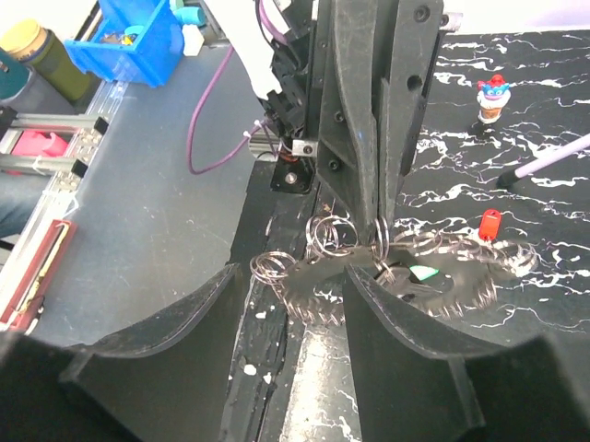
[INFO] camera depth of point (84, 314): 24.1 inches
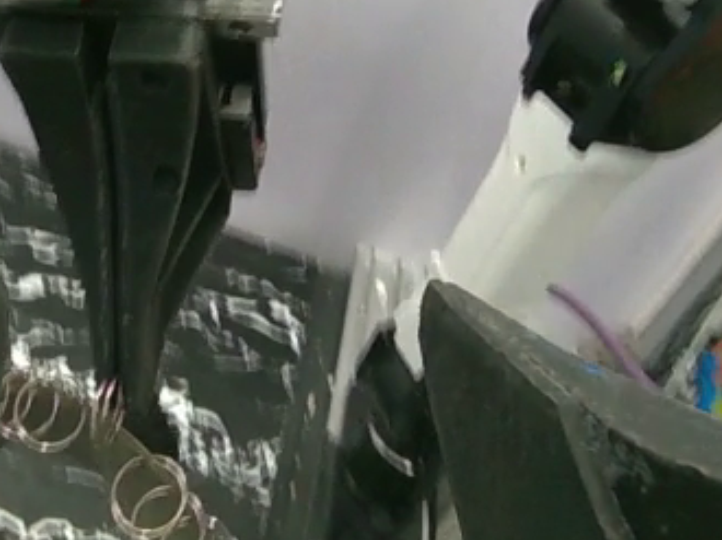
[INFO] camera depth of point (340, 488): 25.5 inches
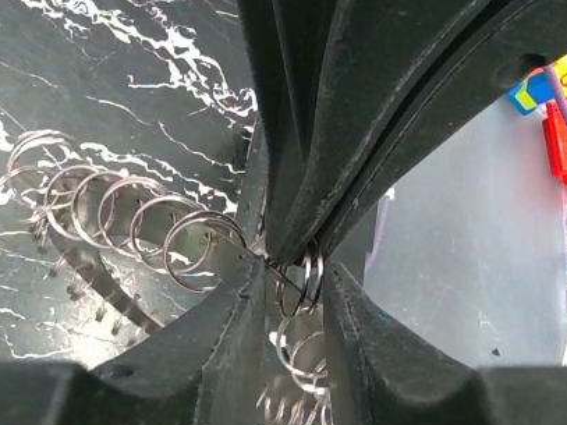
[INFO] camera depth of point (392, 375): 2.8 inches
